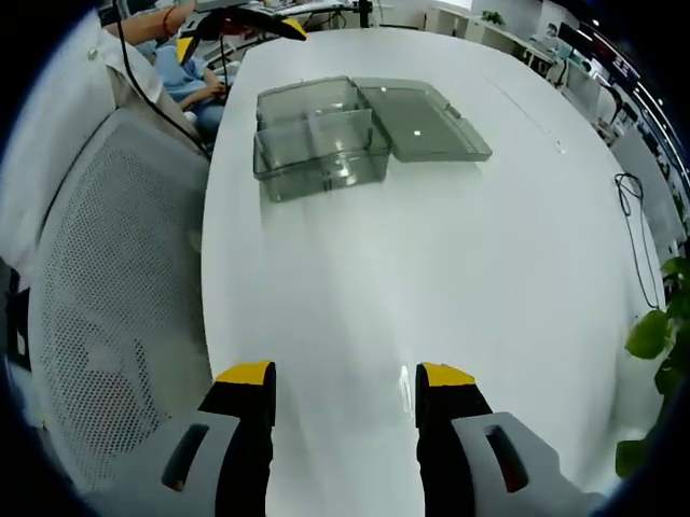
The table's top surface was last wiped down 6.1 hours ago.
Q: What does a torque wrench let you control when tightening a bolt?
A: The amount of torque applied
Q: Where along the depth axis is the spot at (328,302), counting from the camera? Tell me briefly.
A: The camera depth at the spot at (328,302) is 0.173 m.
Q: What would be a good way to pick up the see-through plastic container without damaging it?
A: Close its hinged lid gently first, then grip the body by its sides rather than lifting it by the lid.
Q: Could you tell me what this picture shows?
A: A fisheye view from a gripper with yellow-tipped jaws shows an open, see-through plastic box on a white table in an office-like room, with a mesh-backed chair on the left and green leaves on the right.
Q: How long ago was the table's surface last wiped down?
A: 6.1 hours ago
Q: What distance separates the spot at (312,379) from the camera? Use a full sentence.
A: The spot at (312,379) appears at a camera distance of 0.153 m.
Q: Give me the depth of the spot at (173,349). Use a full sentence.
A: The distance between the lens and the spot at (173,349) is 0.142 m.
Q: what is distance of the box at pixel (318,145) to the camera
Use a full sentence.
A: The estimated depth of the box at pixel (318,145) from the camera is 0.211 m.
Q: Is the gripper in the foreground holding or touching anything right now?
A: No, its yellow-tipped jaws are open and there is nothing between them.
